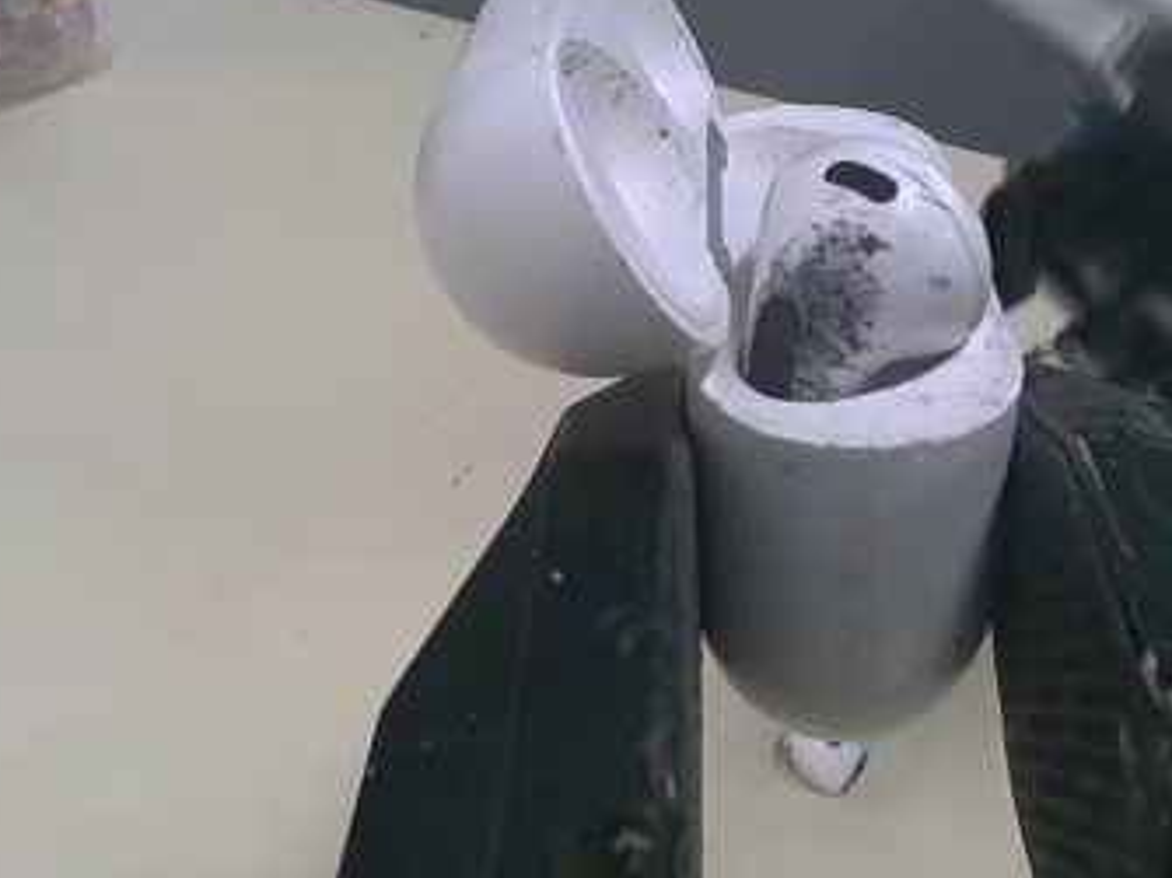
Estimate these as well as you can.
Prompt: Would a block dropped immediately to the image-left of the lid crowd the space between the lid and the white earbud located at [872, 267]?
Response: no

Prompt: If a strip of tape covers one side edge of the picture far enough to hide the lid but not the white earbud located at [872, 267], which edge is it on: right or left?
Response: left

